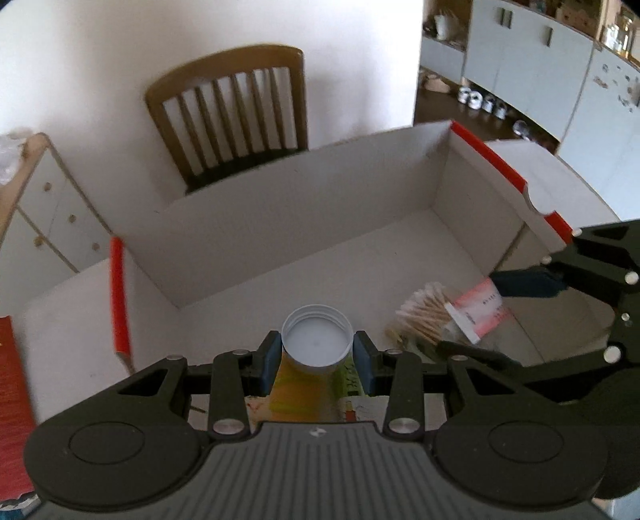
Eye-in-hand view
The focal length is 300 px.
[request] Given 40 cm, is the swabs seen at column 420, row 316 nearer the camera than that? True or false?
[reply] True
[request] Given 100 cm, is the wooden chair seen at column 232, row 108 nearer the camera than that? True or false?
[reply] True
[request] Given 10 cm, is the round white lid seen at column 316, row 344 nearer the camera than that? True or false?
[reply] False
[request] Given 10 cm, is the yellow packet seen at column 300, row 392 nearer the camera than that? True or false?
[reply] False
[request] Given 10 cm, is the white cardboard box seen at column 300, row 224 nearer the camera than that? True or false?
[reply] False
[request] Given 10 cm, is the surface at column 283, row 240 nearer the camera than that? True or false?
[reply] False
